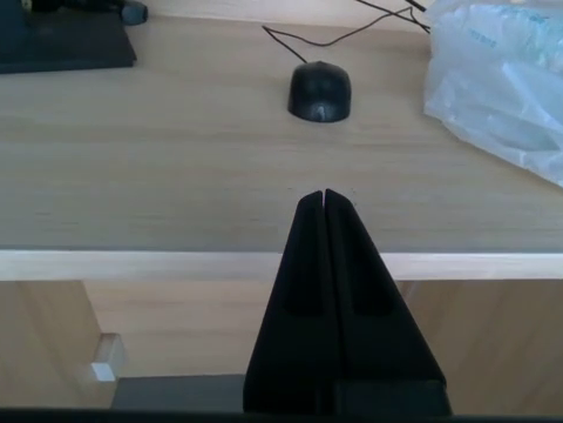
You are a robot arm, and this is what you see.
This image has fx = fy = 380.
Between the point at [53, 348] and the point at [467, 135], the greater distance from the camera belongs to the point at [53, 348].
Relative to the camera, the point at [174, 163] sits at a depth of 244 millimetres.
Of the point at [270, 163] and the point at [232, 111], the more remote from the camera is the point at [232, 111].
